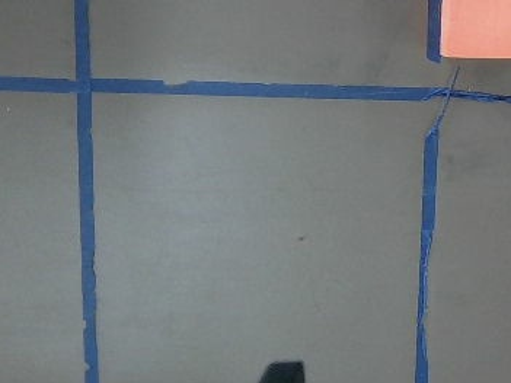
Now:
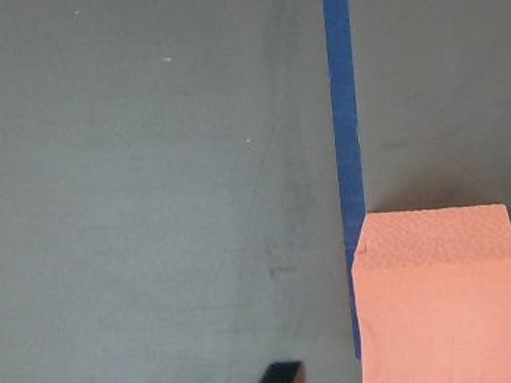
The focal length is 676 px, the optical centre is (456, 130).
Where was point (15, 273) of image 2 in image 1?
out of view
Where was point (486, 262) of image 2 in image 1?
out of view
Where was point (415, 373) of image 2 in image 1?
[475, 24]
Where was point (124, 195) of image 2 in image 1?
out of view
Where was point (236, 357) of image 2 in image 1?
[355, 50]
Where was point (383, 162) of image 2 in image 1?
out of view
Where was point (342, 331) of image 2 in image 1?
[421, 40]
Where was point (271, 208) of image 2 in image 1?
out of view
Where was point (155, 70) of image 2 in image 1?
out of view
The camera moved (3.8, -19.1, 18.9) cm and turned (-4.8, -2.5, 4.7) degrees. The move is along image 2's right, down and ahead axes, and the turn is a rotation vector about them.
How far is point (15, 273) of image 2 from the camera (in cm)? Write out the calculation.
Match in image 1: out of view, so can't triangulate
Depth ≈ 28.1 cm
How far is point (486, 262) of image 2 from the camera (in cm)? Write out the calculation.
Match in image 1: out of view, so can't triangulate
Depth ≈ 23.0 cm
